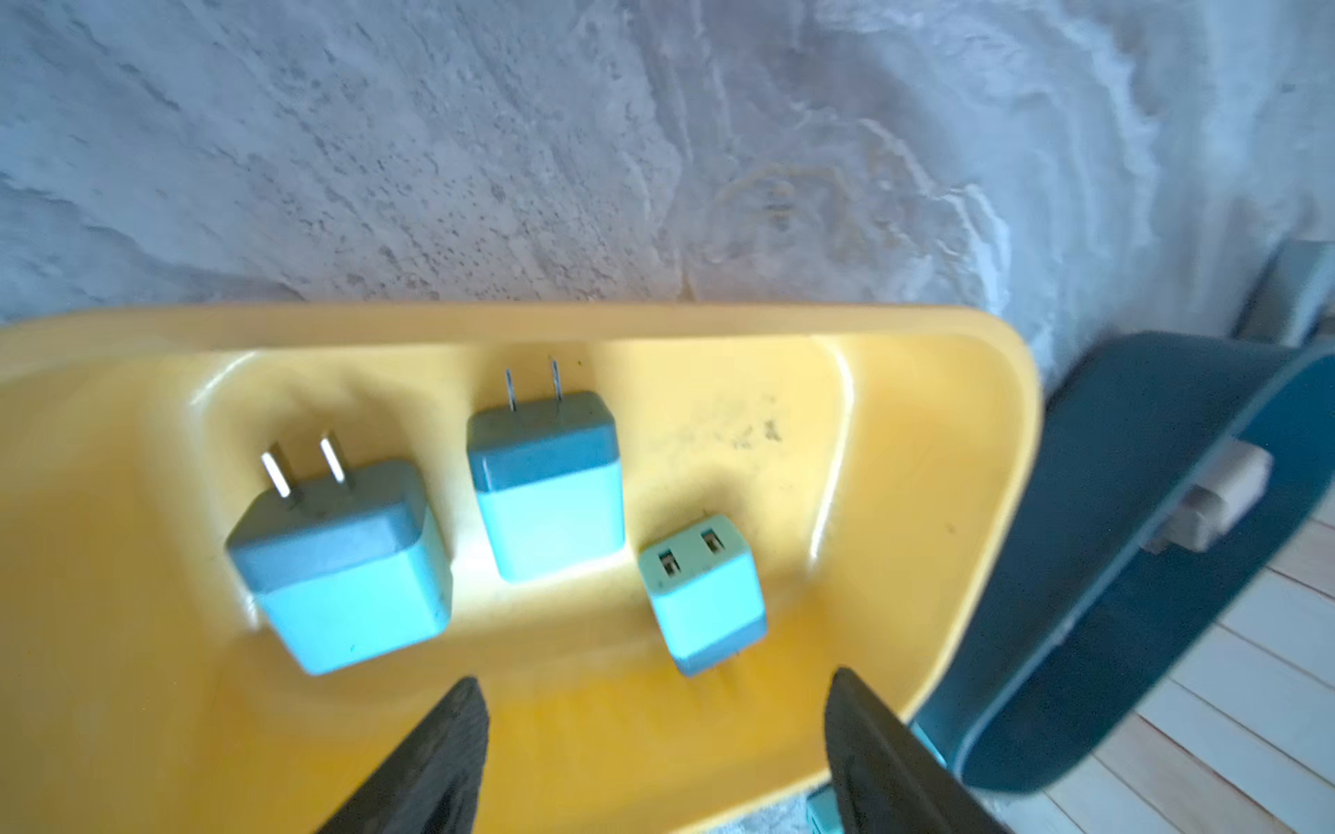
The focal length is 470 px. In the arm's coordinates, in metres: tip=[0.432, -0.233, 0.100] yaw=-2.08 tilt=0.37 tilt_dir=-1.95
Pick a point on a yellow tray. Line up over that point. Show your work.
Yellow tray: pixel (845, 427)
Where the gripper would land: (591, 532)
Gap right in the picture ≈ 0.111 m
Gap up in the picture ≈ 0.006 m
Picture right, in the arm's axes = (cos(yaw), sin(yaw)) = (cos(-2.08), sin(-2.08)) = (-0.487, -0.873)
Picture up, in the arm's axes = (-sin(yaw), cos(yaw)) = (0.873, -0.487)
Move = gap right × picture right + gap up × picture up = 0.111 × (-0.487, -0.873) + 0.006 × (0.873, -0.487) = (-0.049, -0.100) m
Target = tip + move = (0.432, -0.233) + (-0.049, -0.100) = (0.383, -0.333) m
Length of the move = √((-0.049)² + (-0.100)²) = 0.111 m
Already lined up (within 0.02 m)? 0.111 ≥ 0.02, so no
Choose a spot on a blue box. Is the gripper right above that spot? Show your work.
Blue box: pixel (697, 571)
Where the gripper would land: (591, 532)
Gap right in the picture ≈ 0.038 m
Gap up in the picture ≈ -0.028 m
Picture right, in the arm's axes = (cos(yaw), sin(yaw)) = (cos(-2.08), sin(-2.08)) = (-0.487, -0.873)
Picture up, in the arm's axes = (-sin(yaw), cos(yaw)) = (0.873, -0.487)
Move = gap right × picture right + gap up × picture up = 0.038 × (-0.487, -0.873) + (-0.028) × (0.873, -0.487) = (-0.043, -0.020) m
Target = tip + move = (0.432, -0.233) + (-0.043, -0.020) = (0.389, -0.253) m
Length of the move = √((-0.043)² + (-0.020)²) = 0.047 m
Lined up (within 0.02 m)? 0.047 ≥ 0.02, so no
